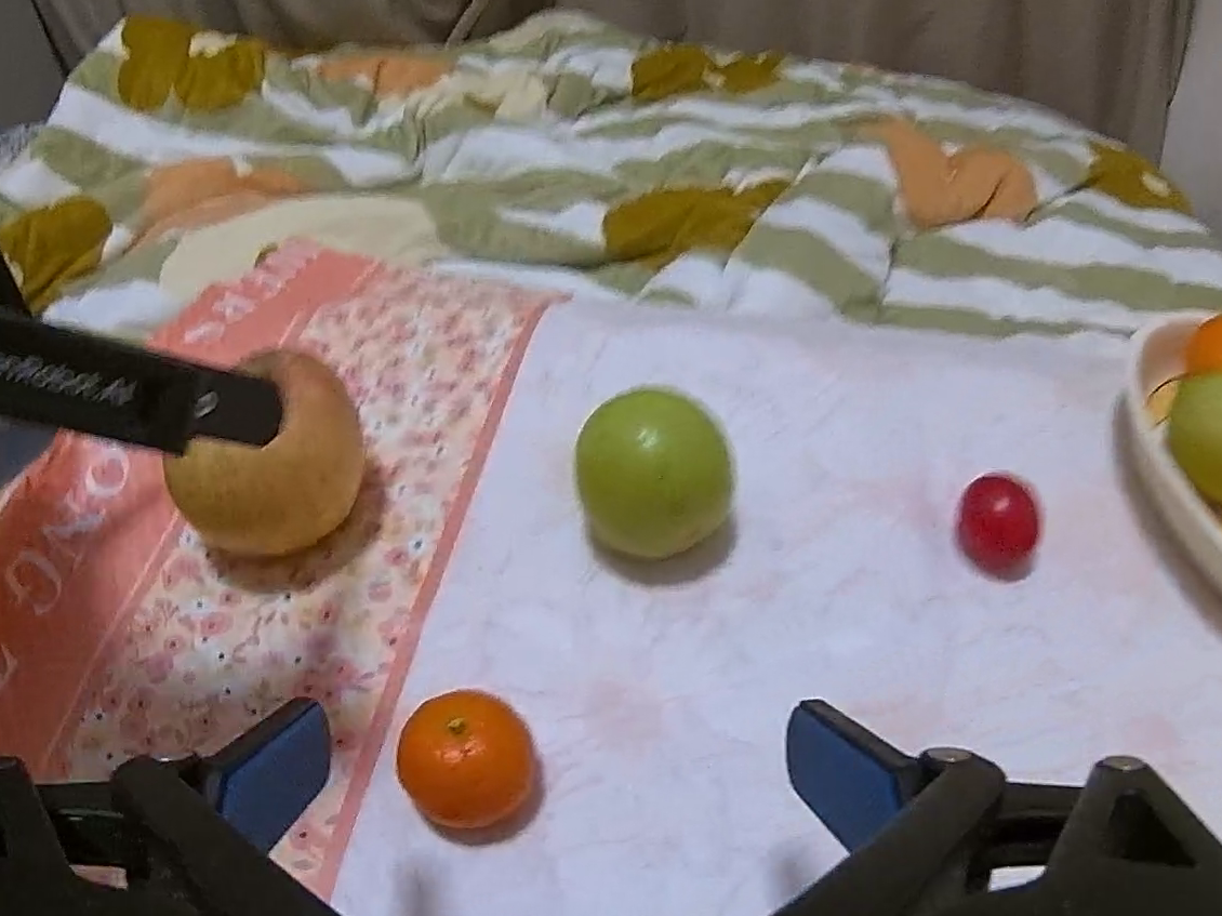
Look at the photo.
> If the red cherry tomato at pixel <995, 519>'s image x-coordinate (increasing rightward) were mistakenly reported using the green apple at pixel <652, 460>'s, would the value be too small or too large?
Too small
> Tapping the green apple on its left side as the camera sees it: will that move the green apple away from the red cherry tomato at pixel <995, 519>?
No
